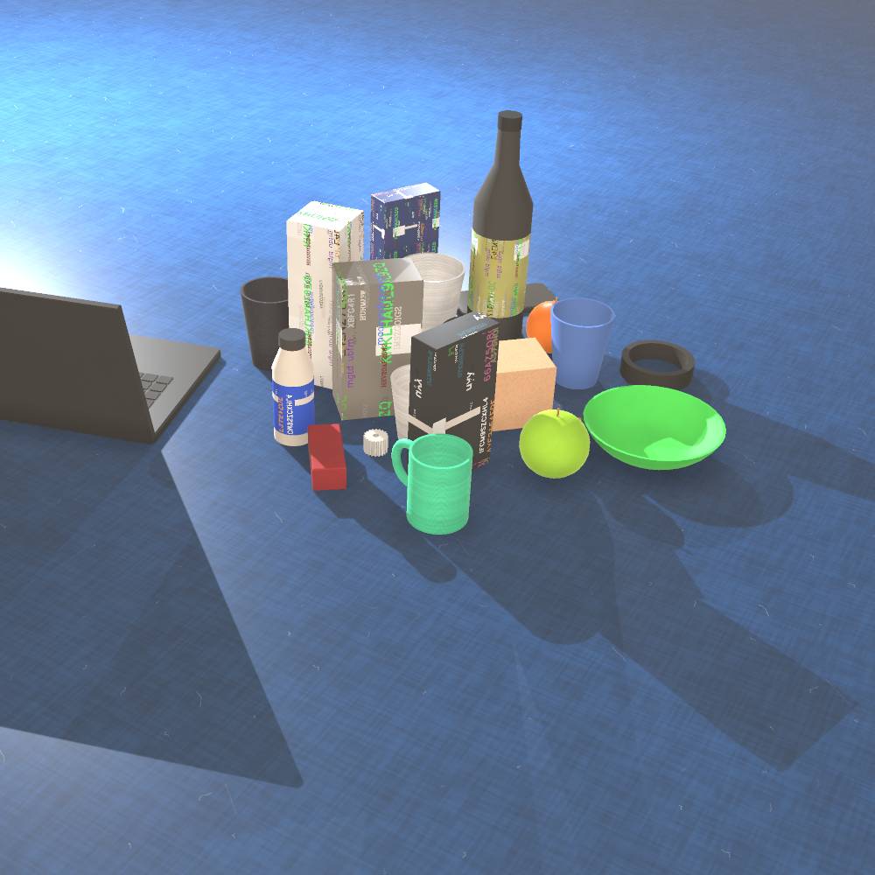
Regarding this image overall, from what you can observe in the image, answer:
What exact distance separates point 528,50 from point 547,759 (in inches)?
83.30

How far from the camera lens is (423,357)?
1.31 meters

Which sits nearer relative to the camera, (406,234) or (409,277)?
(409,277)

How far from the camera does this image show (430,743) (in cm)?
107.8

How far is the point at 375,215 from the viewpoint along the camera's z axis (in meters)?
1.65

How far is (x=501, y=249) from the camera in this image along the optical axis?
1.60 metres

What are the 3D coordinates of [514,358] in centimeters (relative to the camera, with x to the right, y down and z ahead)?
(9.0, -9.3, 148.5)

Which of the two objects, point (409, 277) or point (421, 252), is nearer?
point (409, 277)

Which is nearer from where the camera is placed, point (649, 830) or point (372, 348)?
point (649, 830)

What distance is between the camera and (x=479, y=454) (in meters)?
1.42

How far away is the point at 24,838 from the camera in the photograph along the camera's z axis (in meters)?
0.98

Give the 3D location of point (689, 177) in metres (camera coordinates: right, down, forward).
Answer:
(0.444, -0.460, 2.224)

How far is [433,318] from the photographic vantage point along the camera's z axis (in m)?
1.64

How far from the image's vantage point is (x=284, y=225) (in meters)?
1.98

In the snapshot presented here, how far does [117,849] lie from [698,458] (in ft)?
2.46

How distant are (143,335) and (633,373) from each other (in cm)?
63.9

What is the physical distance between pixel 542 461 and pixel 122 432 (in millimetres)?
480
